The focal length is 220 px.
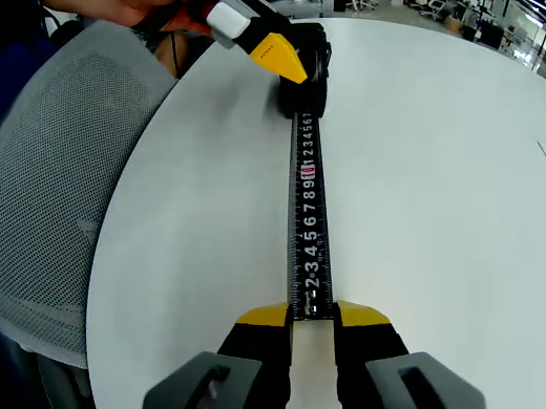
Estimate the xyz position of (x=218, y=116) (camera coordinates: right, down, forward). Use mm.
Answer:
(-63, -97, 233)

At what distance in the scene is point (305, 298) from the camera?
11.1cm

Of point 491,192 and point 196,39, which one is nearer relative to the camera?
point 491,192

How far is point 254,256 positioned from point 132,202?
0.145 meters

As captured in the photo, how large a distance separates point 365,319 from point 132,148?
1.102ft

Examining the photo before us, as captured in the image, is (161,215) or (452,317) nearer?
(452,317)

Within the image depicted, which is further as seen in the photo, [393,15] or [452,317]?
[393,15]

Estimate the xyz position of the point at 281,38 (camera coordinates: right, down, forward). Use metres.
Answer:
(0.002, -0.130, 0.140)

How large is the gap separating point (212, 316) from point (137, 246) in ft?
0.314

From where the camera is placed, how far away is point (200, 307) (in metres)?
0.137

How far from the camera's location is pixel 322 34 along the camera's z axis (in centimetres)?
15.1

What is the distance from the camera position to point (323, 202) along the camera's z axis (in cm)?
14.0

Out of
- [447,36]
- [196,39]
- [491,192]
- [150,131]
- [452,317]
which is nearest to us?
[452,317]

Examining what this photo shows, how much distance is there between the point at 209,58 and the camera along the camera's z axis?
349 millimetres

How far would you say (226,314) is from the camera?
0.432 ft

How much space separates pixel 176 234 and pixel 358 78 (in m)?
0.263

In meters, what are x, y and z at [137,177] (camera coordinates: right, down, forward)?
(-0.152, -0.028, 0.214)

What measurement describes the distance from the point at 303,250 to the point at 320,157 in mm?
74

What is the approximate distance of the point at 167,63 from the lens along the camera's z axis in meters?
0.723

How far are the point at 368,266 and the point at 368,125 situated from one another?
5.21 inches

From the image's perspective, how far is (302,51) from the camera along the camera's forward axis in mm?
157

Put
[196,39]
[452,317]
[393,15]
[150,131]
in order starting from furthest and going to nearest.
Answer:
[393,15], [196,39], [150,131], [452,317]

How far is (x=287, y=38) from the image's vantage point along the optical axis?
0.149 m
